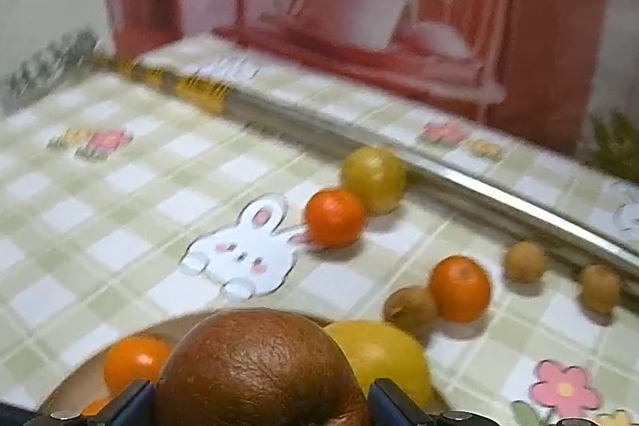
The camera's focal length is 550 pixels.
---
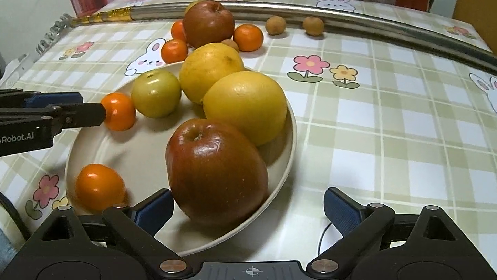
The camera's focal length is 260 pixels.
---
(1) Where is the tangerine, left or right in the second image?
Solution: left
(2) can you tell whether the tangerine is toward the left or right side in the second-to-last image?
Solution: right
